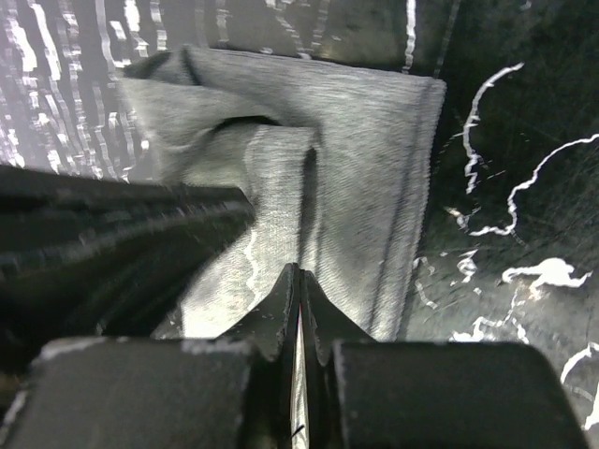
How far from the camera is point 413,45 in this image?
0.378ft

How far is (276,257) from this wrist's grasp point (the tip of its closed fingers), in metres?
0.021

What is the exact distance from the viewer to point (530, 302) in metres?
0.124

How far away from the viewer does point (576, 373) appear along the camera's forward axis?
123 millimetres

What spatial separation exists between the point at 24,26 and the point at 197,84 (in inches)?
9.27

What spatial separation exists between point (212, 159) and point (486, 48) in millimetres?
105

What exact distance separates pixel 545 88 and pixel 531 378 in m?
0.096

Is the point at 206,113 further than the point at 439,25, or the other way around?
the point at 206,113

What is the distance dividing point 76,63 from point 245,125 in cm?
19.9

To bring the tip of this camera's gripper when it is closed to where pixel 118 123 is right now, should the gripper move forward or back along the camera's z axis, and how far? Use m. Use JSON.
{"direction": "forward", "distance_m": 0.107}

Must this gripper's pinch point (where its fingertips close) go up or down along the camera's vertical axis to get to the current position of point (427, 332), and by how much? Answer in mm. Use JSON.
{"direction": "down", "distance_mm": 25}

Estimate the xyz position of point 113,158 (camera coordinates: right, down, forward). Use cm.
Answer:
(-14.8, -5.5, 28.4)

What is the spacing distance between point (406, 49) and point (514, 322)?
0.102m

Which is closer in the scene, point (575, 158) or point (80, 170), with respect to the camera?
point (575, 158)

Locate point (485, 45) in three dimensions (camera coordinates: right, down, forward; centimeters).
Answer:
(5.2, -5.2, 10.3)

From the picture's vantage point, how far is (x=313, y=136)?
13.8 centimetres

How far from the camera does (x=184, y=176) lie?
6.36 inches

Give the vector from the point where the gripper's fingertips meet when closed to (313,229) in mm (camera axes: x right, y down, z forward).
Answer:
(6, -19, 9)

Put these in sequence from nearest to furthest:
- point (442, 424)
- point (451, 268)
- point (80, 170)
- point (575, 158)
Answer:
point (442, 424), point (575, 158), point (451, 268), point (80, 170)

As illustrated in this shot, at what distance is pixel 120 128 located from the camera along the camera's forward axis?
0.845ft

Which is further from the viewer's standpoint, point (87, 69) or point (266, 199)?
point (87, 69)

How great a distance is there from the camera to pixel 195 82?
0.542 feet

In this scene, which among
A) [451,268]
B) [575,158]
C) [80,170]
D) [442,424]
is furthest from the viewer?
[80,170]

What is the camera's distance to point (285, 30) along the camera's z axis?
0.466 feet

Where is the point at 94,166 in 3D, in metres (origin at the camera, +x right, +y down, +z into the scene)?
(-0.181, -0.053, 0.315)

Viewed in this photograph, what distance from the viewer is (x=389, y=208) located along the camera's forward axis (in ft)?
0.455

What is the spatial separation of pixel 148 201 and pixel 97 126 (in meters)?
0.214
